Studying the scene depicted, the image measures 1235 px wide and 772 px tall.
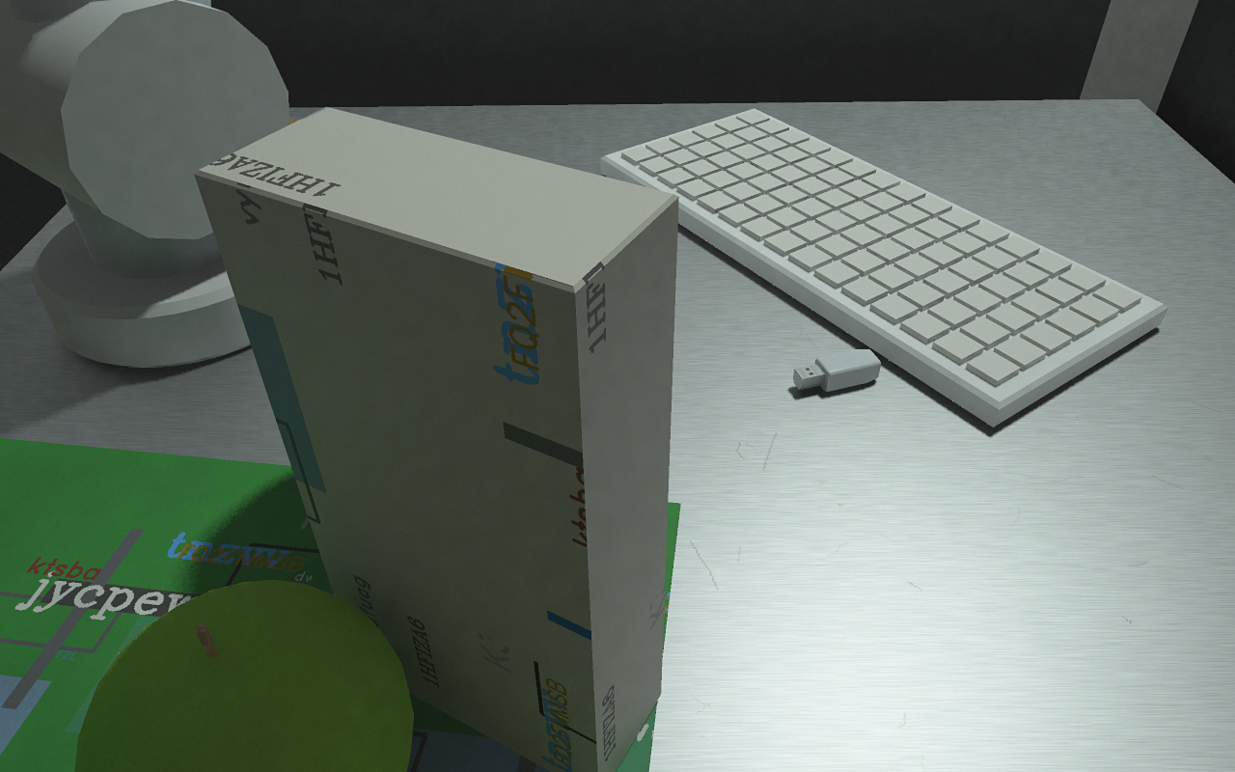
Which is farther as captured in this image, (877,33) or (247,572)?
(877,33)

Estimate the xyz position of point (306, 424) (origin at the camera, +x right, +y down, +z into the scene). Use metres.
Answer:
(-0.078, 0.010, 0.228)

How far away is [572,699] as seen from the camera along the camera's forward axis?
24.0 cm

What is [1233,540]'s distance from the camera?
34.4cm

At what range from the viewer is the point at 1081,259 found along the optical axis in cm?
50.1

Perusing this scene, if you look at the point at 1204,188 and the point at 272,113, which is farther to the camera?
the point at 1204,188

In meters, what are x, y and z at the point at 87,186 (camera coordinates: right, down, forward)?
(-0.213, -0.080, 0.364)

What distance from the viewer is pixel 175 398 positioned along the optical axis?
41.6 cm

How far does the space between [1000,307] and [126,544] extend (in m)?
0.394

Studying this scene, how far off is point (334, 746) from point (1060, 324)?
1.191 ft

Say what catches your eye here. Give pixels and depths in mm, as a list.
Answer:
- plug (838, 371): 408 mm
- keyboard (892, 261): 473 mm

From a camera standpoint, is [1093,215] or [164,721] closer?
[164,721]

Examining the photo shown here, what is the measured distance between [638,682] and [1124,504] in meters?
0.220

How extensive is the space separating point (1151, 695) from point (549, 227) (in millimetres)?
259

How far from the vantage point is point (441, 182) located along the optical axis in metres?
0.185

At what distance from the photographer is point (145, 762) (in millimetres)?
205

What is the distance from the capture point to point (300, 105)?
78.6 centimetres

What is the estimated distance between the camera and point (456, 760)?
27.8cm
